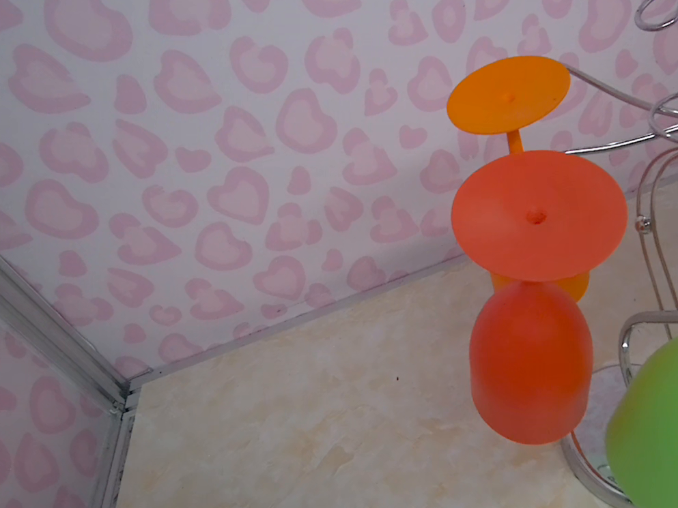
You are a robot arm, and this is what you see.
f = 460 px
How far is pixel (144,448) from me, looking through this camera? Roughly 0.621 m
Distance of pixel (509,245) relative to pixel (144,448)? Roughly 0.586 m
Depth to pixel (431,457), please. Roughly 0.464 m
